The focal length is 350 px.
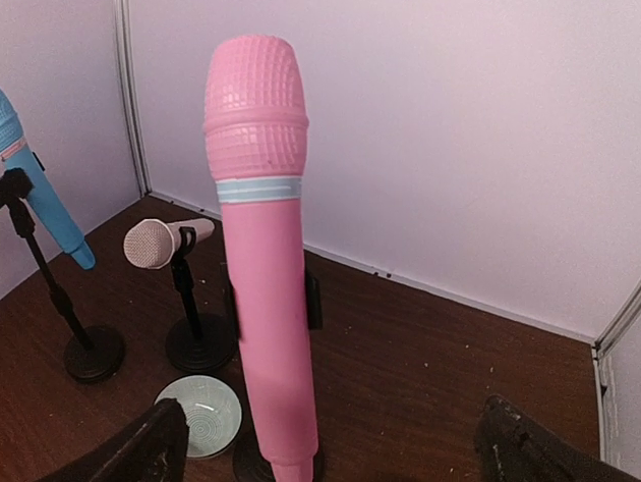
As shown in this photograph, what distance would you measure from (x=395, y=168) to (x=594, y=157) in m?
0.34

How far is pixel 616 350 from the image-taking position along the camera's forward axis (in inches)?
19.20

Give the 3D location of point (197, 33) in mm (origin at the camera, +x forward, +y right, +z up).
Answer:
(586, -252, 422)

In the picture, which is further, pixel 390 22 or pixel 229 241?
pixel 390 22

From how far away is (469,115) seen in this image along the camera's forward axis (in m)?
0.47

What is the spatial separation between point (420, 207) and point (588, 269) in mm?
338

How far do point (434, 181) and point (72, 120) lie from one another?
788 mm

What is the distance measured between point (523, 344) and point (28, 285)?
0.98 metres

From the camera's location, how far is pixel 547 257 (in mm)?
514

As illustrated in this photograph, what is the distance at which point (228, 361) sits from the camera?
47.4cm

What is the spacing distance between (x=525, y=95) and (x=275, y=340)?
1.618 ft

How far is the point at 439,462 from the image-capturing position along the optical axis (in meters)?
0.36

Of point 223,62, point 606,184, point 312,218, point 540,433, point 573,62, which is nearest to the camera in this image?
point 540,433

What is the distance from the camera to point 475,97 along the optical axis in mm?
453

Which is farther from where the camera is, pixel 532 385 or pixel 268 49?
pixel 532 385

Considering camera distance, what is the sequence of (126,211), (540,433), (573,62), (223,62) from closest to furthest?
1. (540,433)
2. (223,62)
3. (573,62)
4. (126,211)

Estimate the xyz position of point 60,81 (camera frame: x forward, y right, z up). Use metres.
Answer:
(0.554, -0.576, 0.349)

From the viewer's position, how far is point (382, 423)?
413mm

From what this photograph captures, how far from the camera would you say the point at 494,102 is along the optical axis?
1.450 feet

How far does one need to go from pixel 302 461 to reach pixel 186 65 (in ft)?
2.42

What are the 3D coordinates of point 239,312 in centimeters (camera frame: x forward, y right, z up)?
(14.1, -3.4, -3.0)

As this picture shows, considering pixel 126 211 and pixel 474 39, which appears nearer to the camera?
pixel 474 39

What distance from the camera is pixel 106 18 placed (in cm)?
58.9
